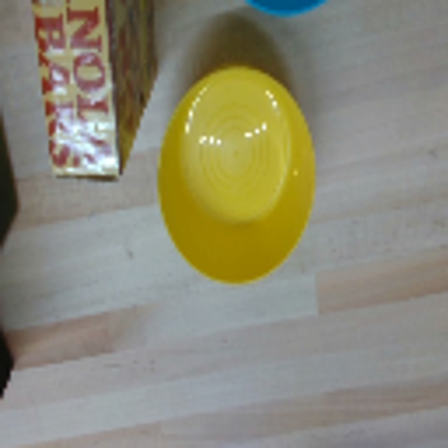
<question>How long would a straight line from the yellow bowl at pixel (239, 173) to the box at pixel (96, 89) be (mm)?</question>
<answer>160 millimetres</answer>
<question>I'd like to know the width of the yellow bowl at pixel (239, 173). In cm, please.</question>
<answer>11.1 centimetres</answer>
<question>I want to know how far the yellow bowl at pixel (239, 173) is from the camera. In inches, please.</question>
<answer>13.4 inches</answer>
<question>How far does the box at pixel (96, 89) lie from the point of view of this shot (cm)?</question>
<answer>19.8 centimetres</answer>
